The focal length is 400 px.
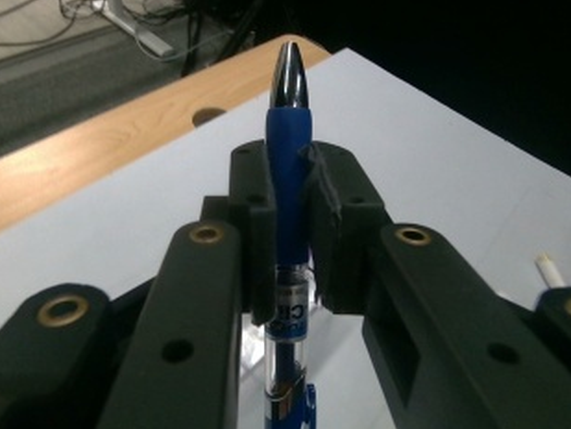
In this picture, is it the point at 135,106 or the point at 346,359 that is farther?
the point at 135,106

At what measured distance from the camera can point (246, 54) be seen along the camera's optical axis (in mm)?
570

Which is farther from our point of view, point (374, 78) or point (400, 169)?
point (374, 78)

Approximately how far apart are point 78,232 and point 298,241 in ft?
0.911

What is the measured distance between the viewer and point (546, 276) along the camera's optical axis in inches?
14.98

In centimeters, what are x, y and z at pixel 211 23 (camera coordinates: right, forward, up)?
(-34.2, 182.3, 88.0)

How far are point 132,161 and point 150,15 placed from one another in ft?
5.467

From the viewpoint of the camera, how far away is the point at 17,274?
28.6cm

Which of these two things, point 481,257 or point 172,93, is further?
point 172,93

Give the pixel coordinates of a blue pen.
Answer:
[289, 150]

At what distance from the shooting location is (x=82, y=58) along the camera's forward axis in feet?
4.905

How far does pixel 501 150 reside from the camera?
498 millimetres

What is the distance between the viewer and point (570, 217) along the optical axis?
0.446 meters

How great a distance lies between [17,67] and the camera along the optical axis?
4.537 feet

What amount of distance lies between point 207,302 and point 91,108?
4.858 feet

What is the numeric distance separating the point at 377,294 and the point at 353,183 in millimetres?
24

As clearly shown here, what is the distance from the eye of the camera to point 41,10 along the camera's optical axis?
5.378ft

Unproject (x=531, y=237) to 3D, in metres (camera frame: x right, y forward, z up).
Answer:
(0.245, 0.414, -0.023)
